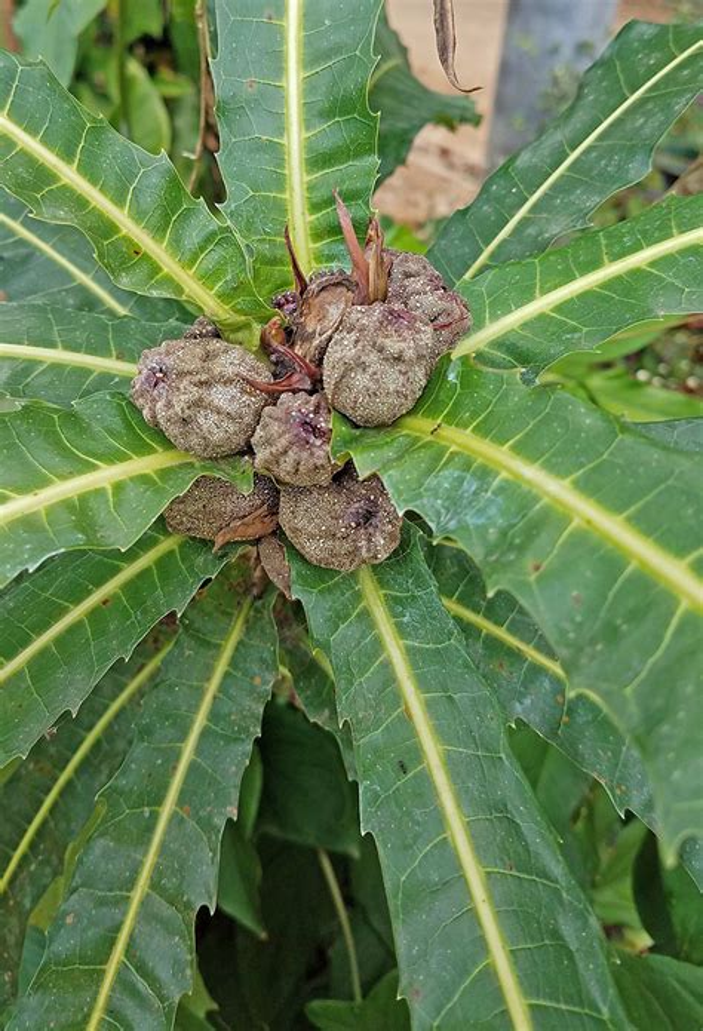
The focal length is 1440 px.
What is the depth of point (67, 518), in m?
0.342
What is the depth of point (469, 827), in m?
0.356
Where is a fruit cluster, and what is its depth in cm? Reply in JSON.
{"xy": [298, 399], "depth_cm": 36.0}
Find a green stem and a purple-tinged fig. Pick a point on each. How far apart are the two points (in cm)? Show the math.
Green stem: at (341, 923), depth ≈ 56.2 cm
Purple-tinged fig: at (200, 393), depth ≈ 36.0 cm
Difference in the image plane ≈ 19.2 cm
Depth difference = 56.2 - 36.0 = 20.2 cm
Total distance = √(difference in the image plane² + depth difference²) = √(19.2² + 20.2²) = 27.9 cm
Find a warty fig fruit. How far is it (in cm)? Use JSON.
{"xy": [377, 364], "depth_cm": 34.8}
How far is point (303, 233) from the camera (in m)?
0.397
